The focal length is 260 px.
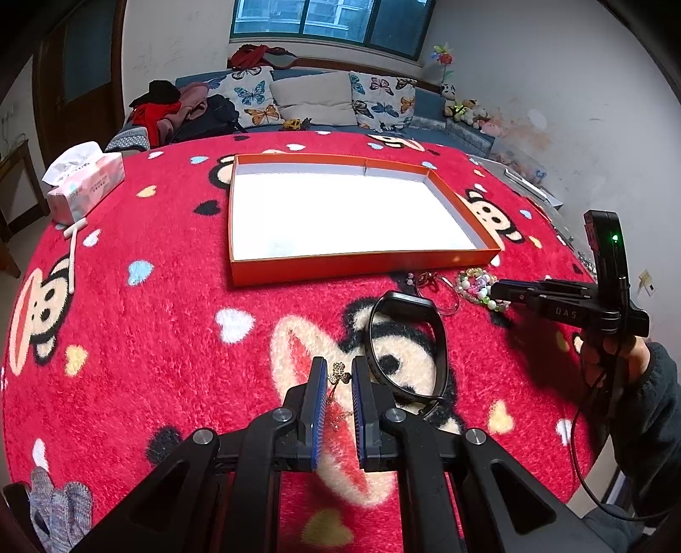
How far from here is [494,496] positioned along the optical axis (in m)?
0.039

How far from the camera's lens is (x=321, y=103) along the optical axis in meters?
1.429

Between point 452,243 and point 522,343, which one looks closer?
point 522,343

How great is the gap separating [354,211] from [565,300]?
24.1cm

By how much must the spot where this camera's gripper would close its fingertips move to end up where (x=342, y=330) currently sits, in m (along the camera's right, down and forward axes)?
(0.001, -0.008, 0.067)

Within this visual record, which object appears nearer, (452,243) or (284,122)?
(452,243)

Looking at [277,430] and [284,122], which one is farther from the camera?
[284,122]

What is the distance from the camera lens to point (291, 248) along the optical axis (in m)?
0.237

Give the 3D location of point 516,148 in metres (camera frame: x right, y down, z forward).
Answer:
(1.366, -1.152, 1.468)

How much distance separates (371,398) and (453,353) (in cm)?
14.4

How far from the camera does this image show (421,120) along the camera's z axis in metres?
1.838

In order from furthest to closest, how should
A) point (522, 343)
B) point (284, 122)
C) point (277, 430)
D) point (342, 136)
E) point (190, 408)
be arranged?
point (284, 122)
point (342, 136)
point (522, 343)
point (190, 408)
point (277, 430)

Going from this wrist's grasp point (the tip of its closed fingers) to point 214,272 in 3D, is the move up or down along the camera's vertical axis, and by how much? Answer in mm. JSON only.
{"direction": "up", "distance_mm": 55}

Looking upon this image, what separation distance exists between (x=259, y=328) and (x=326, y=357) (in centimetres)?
5.3

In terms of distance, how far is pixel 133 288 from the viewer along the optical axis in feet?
0.589

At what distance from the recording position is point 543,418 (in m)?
0.174

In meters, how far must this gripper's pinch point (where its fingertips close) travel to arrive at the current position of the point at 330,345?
0.058

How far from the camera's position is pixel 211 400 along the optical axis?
0.146 m

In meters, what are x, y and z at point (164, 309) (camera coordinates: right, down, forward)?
(-0.143, 0.011, 0.176)

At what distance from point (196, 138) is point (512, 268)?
4.624ft

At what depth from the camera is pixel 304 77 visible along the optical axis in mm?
1264

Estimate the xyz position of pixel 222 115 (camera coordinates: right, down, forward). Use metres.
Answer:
(-0.625, -0.945, 1.030)

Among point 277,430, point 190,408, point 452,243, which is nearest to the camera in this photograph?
point 277,430

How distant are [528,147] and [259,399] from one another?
2.347 meters

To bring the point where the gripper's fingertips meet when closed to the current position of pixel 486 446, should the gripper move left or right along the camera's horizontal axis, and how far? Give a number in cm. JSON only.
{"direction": "right", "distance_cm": 4.1}

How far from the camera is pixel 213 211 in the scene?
25.5cm

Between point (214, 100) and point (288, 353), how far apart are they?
157.6 centimetres
